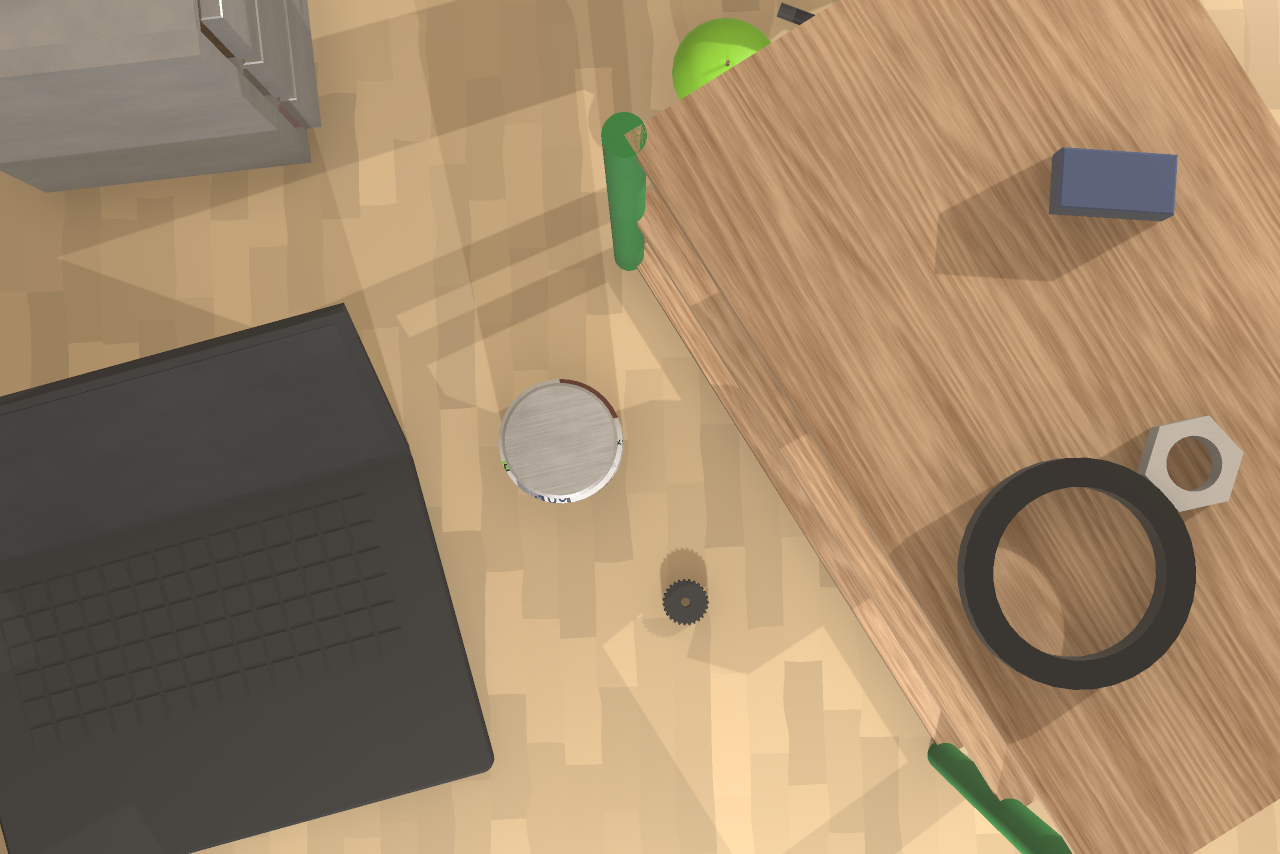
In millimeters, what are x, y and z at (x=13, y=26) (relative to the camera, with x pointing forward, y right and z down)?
(1330, -324, -207)

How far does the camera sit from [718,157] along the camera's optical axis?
1.15 meters

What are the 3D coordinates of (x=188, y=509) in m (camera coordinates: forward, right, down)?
(1.757, -0.308, 0.056)

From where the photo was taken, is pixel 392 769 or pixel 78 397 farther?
pixel 392 769

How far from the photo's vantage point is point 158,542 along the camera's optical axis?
1764mm

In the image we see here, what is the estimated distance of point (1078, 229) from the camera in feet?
3.78

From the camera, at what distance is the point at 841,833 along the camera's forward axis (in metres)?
1.77

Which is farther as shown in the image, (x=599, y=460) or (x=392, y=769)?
(x=392, y=769)

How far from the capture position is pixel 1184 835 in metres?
1.15

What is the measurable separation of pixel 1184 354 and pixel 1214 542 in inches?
3.35

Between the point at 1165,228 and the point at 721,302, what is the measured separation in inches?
14.13

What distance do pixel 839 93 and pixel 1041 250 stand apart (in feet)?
0.38

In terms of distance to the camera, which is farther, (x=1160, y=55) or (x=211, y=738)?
(x=211, y=738)

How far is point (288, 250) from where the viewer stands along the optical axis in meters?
1.78

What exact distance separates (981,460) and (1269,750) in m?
0.18

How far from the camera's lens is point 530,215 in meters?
1.78

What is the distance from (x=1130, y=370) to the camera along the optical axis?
3.775 feet
